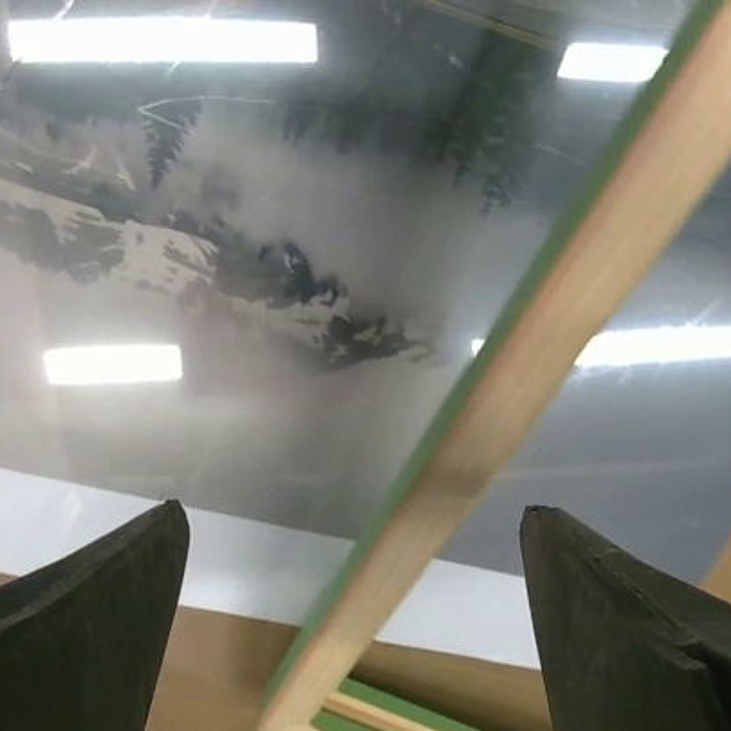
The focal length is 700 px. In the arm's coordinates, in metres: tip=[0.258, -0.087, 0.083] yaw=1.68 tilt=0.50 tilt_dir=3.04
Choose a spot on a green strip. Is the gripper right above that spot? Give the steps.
Green strip: at (663, 75)
Where the gripper would land: (342, 410)
Error right in the image ≈ 0.052 m
Error up in the image ≈ 0.085 m
Image right, in the arm's axes = (cos(yaw), sin(yaw)) = (cos(1.68), sin(1.68)) = (-0.109, 0.994)
Image up, in the arm's axes = (-sin(yaw), cos(yaw)) = (-0.994, -0.109)
Move = error right * image right + error up * image up = 0.052 * (-0.109, 0.994) + 0.085 * (-0.994, -0.109) = (-0.090, 0.042) m
Goal = tip + move = (0.258, -0.087) + (-0.090, 0.042) = (0.168, -0.045) m
Length of the move = sqrt((-0.090)^2 + 0.042^2) = 0.099 m
Lined up (within 0.02 m)? 0.099 >= 0.02, so no
